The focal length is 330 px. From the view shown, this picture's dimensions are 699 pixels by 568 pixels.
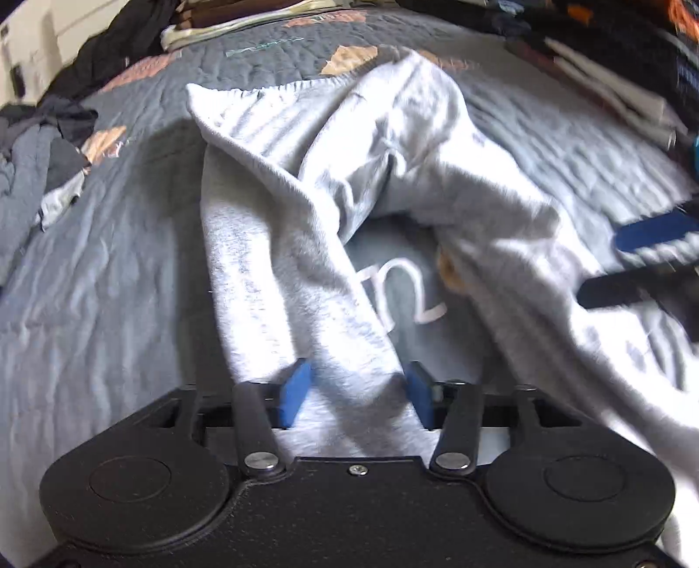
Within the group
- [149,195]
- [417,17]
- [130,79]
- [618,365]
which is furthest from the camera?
[417,17]

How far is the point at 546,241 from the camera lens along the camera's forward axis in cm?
16.9

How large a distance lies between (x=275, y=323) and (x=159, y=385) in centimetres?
8.7

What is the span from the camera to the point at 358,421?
0.461ft

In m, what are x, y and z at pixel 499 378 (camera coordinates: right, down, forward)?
(0.079, 0.051, 0.166)

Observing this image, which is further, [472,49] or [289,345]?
[472,49]

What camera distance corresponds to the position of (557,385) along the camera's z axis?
0.15 metres

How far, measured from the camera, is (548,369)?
154mm

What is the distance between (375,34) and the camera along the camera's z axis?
561 mm

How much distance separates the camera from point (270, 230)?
19.4 cm

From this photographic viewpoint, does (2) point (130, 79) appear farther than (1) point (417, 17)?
No

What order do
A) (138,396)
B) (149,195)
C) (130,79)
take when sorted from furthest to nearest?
(130,79) → (149,195) → (138,396)

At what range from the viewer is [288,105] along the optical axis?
0.31 m

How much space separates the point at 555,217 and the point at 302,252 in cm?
15.7

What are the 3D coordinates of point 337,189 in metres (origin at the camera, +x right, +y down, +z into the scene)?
(-0.013, -0.064, 0.205)

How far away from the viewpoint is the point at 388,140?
0.25 m

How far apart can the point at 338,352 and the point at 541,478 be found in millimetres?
118

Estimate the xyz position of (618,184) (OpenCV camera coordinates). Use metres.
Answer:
(0.289, -0.114, 0.261)

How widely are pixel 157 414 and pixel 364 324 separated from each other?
4.38 inches

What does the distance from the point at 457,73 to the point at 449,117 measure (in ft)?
0.78

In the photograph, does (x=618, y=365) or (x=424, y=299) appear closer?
(x=618, y=365)

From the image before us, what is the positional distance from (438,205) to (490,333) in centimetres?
8.6

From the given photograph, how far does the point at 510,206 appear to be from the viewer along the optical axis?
17.9 cm
